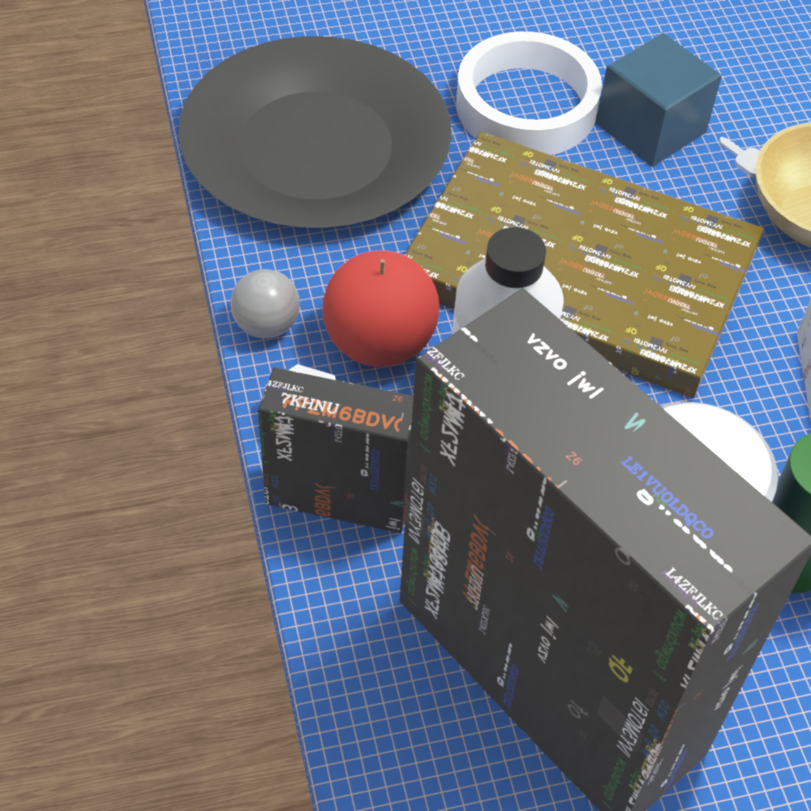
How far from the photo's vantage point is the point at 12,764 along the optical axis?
1671 millimetres

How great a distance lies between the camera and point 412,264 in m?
0.82

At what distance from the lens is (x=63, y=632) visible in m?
1.77

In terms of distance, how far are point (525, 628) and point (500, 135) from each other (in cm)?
40.1

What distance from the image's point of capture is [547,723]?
69.1 cm

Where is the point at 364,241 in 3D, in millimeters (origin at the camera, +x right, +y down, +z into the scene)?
(-25, -101, 906)

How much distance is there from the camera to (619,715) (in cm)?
62.4

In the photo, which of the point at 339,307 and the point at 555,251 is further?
the point at 555,251

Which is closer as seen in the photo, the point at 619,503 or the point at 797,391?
the point at 619,503

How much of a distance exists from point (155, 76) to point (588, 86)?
1.51 m

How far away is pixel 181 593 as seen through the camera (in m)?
1.81

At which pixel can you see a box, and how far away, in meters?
(585, 553), 0.568 meters

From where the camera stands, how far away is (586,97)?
3.129 feet

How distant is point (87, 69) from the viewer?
2347 millimetres

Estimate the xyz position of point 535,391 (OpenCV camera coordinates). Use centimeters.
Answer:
(5.2, -0.6, 58.5)

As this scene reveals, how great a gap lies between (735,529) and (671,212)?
0.39 meters

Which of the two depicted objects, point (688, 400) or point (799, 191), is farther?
point (799, 191)

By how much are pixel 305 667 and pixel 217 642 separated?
3.468 feet
